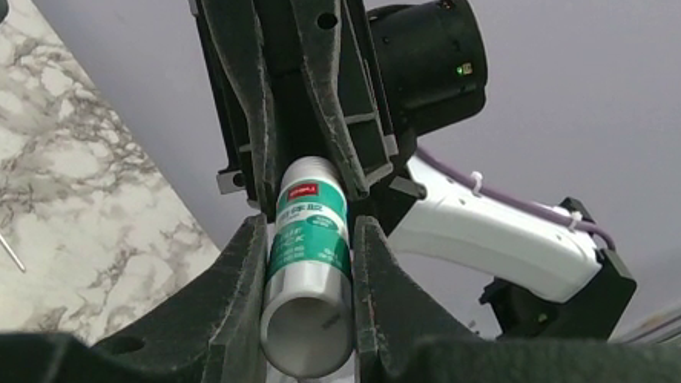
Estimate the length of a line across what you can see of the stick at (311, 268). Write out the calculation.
Actual span ~ 1.4 cm
Edge pixels: (269, 268), (350, 268)
Span in pixels = 350 - 269 = 81 px
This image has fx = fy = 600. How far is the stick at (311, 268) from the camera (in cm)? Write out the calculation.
Depth = focal length * actual span / span in pixels = 600 * 1.4 / 81 = 10.4 cm
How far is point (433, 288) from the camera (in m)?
0.884
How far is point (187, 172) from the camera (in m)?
0.888
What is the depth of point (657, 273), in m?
0.819
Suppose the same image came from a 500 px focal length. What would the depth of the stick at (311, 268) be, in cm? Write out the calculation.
Depth = focal length * actual span / span in pixels = 500 * 1.4 / 81 = 8.6 cm
